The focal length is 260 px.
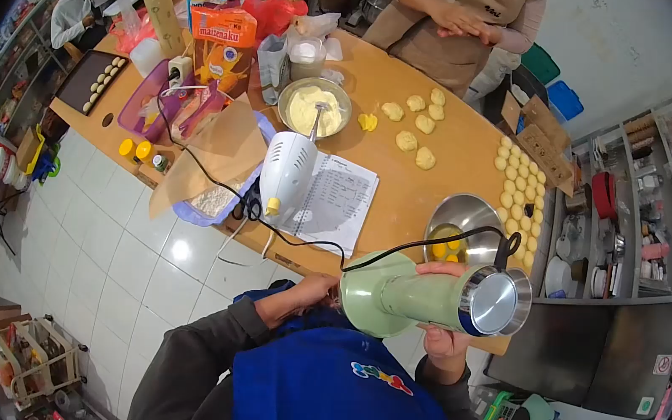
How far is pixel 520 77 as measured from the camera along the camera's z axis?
189.4 centimetres

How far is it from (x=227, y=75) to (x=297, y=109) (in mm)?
190

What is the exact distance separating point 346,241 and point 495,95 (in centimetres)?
228.8

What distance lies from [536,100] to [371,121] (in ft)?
2.84

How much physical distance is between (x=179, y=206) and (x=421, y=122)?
0.65m

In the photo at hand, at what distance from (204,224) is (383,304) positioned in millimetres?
367

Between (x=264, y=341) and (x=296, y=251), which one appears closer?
(x=264, y=341)

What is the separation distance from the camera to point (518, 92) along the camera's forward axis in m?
1.62

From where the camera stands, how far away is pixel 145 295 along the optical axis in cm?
102.5

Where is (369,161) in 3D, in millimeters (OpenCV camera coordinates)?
(82, -121, 637)

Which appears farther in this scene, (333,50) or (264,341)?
(333,50)

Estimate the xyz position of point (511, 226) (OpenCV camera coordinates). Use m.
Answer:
(0.560, 0.048, 0.688)

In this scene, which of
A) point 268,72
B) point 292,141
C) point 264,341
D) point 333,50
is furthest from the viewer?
point 333,50

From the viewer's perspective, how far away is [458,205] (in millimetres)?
550

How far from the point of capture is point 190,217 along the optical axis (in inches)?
17.92

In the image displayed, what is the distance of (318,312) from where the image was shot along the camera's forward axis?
434 millimetres

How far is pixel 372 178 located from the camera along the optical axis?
609mm

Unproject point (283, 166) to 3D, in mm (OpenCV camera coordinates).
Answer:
(-84, -69, 402)

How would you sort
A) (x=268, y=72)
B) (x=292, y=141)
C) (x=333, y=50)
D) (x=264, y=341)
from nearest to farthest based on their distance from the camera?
1. (x=264, y=341)
2. (x=292, y=141)
3. (x=268, y=72)
4. (x=333, y=50)

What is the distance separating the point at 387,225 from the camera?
0.61 meters

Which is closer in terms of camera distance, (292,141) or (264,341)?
(264,341)

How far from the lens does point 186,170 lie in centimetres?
48.3

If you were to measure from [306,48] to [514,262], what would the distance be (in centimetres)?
86.3
